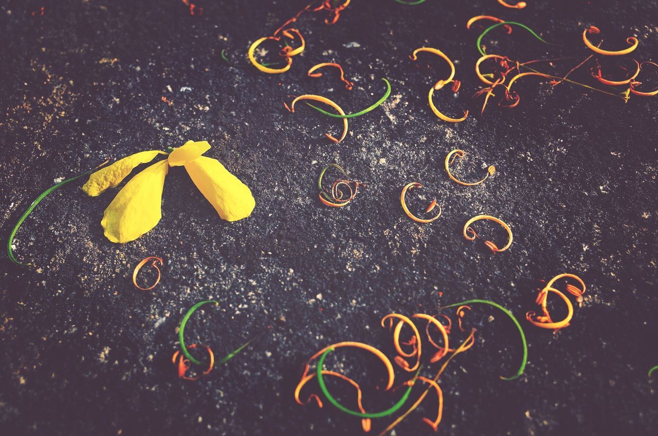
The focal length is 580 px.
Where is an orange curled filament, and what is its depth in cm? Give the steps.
Location: (326, 103)
Edges: (298, 96), (347, 128)
Apparent span = sqrt((347 - 298)^2 + (128 - 96)^2) = 59 px
True span: about 1.8 cm
Depth = focal length * true span / apparent span = 580 * 1.8 / 59 = 17.7 cm
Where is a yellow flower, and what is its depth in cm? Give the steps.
Location: (152, 183)
Edges: (89, 195), (241, 182)
Apparent span = sqrt((241 - 89)^2 + (195 - 182)^2) = 153 px
True span: about 4.4 cm
Depth = focal length * true span / apparent span = 580 * 4.4 / 153 = 16.7 cm
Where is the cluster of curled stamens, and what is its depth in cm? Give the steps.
Location: (543, 303)
Edges: (536, 326), (578, 276)
Apparent span = sqrt((578 - 536)^2 + (326 - 276)^2) = 65 px
True span: about 1.8 cm
Depth = focal length * true span / apparent span = 580 * 1.8 / 65 = 16.1 cm
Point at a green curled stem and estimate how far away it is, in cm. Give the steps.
Location: (32, 209)
Edges: (6, 252), (108, 159)
Apparent span = sqrt((108 - 6)^2 + (252 - 159)^2) = 138 px
True span: about 4.1 cm
Depth = focal length * true span / apparent span = 580 * 4.1 / 138 = 17.2 cm
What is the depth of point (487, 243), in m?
0.165
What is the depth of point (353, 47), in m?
0.194
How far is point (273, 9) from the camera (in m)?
0.202
